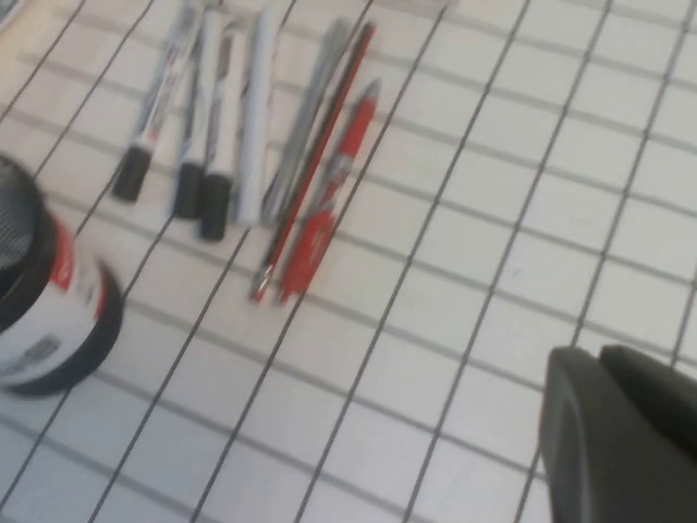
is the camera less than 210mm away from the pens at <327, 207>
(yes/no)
No.

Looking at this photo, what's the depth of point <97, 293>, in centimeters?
Approx. 34.1cm.

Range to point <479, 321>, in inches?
Approx. 13.8in.

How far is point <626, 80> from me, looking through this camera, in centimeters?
Approx. 39.8cm.

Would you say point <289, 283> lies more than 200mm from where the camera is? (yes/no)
Yes.

